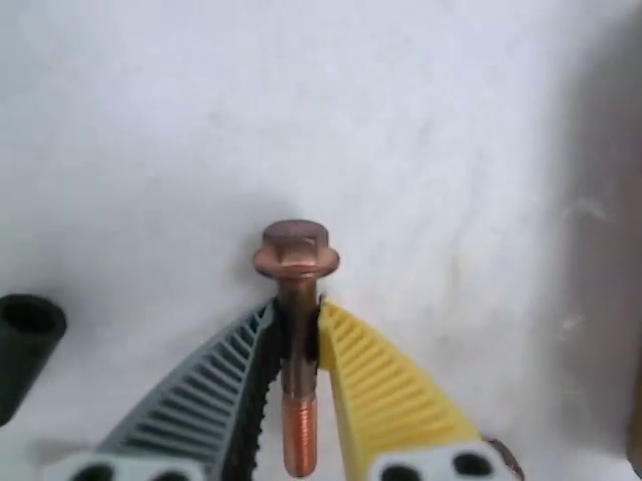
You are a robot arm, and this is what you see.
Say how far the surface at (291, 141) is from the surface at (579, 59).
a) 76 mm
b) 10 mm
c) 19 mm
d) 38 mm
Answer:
a)
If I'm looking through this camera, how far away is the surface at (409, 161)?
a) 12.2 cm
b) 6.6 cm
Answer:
a)
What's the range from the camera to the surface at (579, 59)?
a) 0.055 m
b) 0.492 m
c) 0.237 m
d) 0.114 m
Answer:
d)
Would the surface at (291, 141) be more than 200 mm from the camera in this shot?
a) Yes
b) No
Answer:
b)
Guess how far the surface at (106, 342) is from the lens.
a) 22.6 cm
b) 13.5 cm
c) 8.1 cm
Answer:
b)
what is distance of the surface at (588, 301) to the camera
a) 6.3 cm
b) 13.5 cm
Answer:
b)
